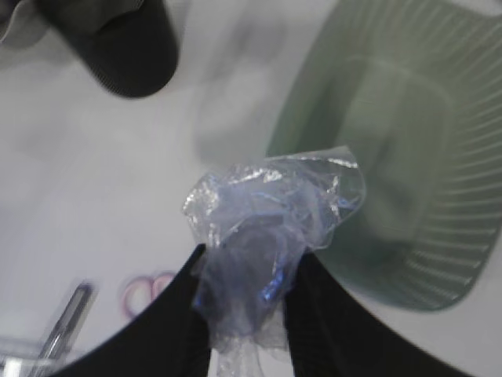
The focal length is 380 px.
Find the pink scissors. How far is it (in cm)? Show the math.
Pixel: (145, 293)
Endpoints: (122, 308), (162, 271)
Size in pixels = sqrt((162 - 122)**2 + (308 - 271)**2) = 54 px
True size ~ 4.2 cm
Distance from the camera = focal length * true size / size in pixels = 380 * 4.2 / 54 = 29.6 cm
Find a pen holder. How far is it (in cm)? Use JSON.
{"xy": [129, 47], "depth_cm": 28.9}
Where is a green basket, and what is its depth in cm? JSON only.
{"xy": [408, 181], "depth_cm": 32.6}
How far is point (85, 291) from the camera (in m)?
0.311
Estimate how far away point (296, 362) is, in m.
0.104
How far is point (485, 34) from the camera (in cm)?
28.2
